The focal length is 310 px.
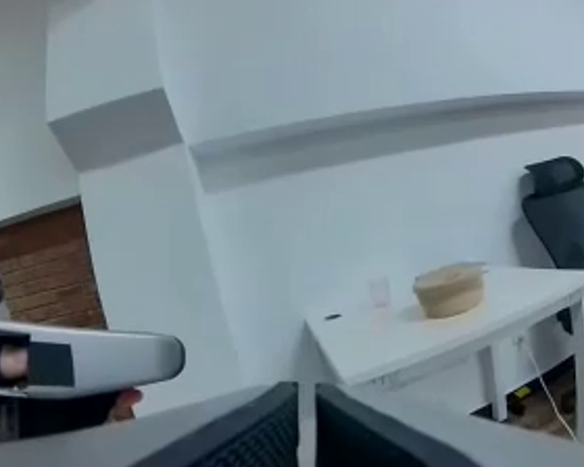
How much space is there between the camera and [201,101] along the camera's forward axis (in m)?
1.093

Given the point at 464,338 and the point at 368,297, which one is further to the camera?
the point at 368,297

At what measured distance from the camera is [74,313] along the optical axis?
1173mm

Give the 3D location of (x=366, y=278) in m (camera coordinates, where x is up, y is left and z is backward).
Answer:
(-0.185, -0.304, -1.265)

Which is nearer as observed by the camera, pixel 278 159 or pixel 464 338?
pixel 464 338

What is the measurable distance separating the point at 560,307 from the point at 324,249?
847mm

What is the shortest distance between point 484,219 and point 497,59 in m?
0.803

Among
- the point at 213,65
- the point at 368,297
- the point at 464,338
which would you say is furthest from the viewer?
the point at 368,297

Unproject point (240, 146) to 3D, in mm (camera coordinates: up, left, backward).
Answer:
(347, 206, -1229)

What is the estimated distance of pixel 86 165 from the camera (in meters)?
1.015

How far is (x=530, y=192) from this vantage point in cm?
137.5

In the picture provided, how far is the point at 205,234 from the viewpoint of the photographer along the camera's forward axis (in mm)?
1036

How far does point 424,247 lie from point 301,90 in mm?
827

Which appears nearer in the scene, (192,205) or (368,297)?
(192,205)

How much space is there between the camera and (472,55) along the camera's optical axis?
4.040 ft

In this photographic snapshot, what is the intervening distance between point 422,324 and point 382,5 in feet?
4.404

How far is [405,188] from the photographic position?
1.311 metres

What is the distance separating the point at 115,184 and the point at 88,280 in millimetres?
464

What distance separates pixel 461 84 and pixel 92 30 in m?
1.495

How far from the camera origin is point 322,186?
1.279m

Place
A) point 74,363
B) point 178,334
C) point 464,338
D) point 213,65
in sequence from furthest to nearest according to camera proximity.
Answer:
point 213,65
point 178,334
point 464,338
point 74,363

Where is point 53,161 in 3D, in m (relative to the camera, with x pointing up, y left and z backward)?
(0.283, 0.951, -1.071)

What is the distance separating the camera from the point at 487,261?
4.334 feet
